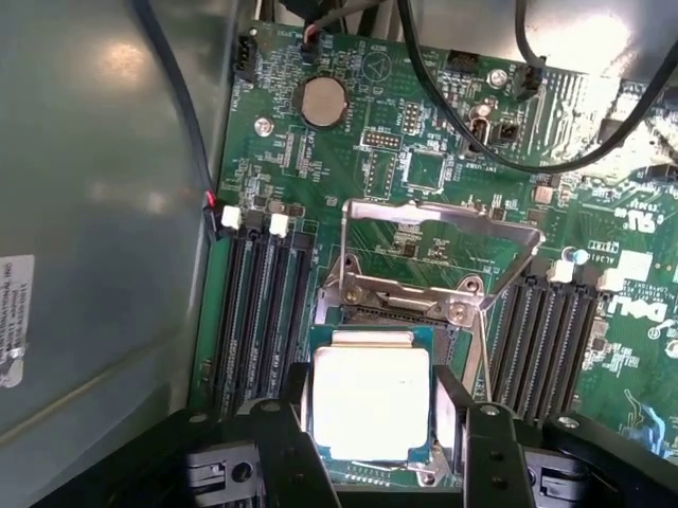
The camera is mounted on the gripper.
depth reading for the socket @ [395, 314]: 18.5cm.
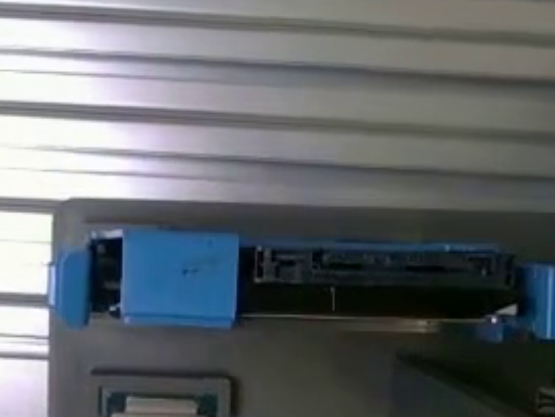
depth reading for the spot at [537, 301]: 18.6cm.
